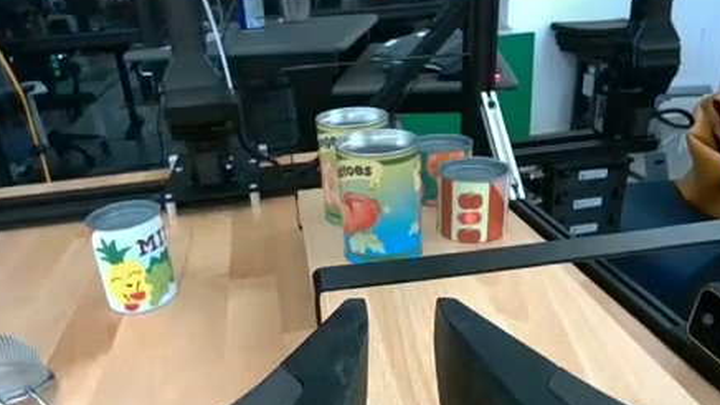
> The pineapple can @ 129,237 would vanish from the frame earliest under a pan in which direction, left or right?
right
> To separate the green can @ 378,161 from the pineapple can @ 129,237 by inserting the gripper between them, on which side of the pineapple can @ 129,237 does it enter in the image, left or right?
right
